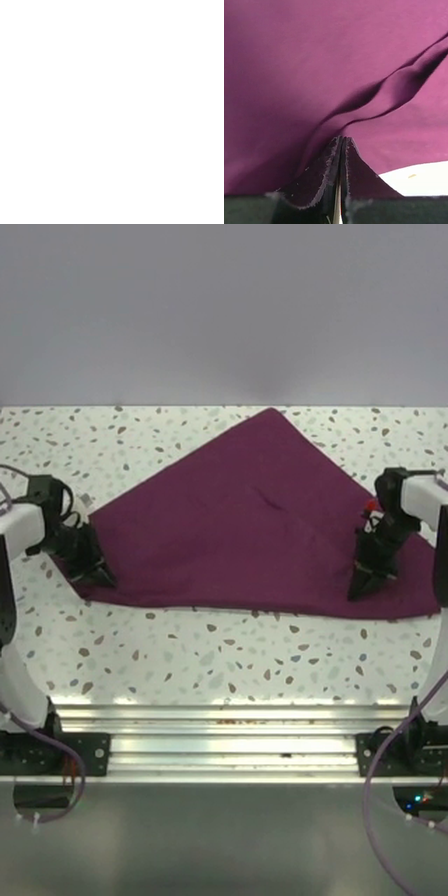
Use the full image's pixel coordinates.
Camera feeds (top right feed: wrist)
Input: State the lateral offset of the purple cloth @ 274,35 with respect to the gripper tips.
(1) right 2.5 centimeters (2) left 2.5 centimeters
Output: 2
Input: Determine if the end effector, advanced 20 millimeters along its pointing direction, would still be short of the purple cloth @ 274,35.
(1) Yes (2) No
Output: 2
